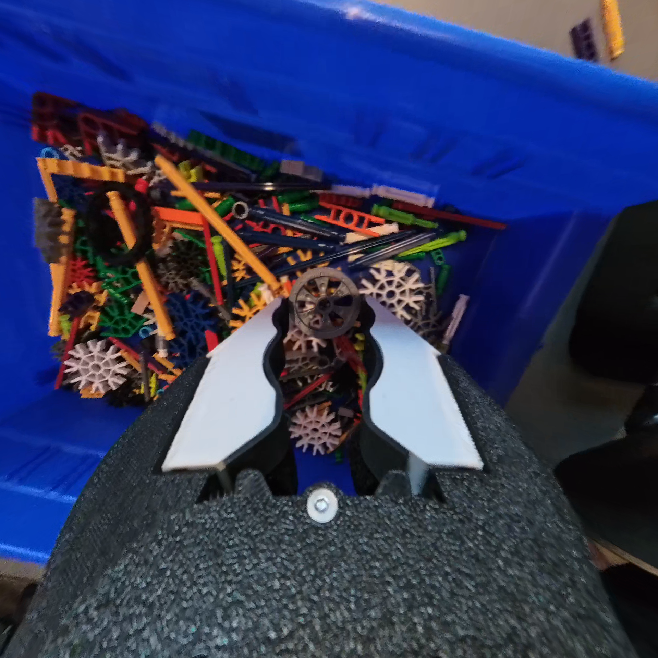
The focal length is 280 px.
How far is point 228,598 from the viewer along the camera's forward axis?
1.61 inches

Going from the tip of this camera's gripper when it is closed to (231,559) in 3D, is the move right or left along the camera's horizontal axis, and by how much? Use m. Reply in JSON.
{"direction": "left", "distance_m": 0.016}

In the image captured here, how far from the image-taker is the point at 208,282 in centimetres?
17.0

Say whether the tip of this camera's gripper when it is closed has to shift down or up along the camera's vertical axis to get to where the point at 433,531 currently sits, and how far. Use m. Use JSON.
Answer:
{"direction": "down", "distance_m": 0.050}

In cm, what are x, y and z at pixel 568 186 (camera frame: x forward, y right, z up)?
(9.6, 8.4, 5.0)

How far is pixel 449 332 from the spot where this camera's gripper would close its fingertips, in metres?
0.081

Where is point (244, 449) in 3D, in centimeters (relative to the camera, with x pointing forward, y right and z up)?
(6.5, -2.0, -2.8)

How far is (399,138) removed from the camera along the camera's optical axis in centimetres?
9.4

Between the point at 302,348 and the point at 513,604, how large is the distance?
145 mm

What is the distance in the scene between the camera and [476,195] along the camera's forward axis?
0.127 metres

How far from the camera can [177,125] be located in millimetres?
134

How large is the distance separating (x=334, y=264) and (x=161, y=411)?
120mm

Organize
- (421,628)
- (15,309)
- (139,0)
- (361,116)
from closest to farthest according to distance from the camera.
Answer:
(421,628) < (139,0) < (361,116) < (15,309)

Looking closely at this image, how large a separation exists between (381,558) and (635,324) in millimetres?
193

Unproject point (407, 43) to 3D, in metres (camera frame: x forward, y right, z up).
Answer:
(0.057, 0.016, 0.059)

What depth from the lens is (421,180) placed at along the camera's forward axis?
0.413 ft

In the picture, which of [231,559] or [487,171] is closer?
[231,559]

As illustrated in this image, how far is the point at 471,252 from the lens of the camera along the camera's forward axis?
0.163m

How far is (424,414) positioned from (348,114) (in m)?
0.094

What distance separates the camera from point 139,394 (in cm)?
20.3

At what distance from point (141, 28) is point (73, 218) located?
0.135 meters

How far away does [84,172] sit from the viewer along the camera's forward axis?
0.461 ft

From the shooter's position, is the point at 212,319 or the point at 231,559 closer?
the point at 231,559

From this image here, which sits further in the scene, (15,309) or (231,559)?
(15,309)

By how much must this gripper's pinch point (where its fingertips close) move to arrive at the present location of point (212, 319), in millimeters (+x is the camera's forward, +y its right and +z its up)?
(17, -71, -10)

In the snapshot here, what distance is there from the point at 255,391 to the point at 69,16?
11.4 cm

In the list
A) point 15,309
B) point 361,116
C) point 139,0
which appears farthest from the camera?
point 15,309
